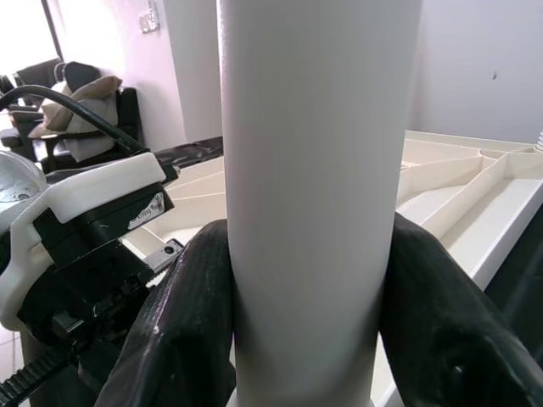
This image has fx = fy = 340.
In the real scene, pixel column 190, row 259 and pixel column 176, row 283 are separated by 0.7 cm, point to point.
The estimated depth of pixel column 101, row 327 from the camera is 15.5 cm.
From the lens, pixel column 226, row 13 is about 6.0 cm away.
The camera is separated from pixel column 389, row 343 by 6.8 cm.
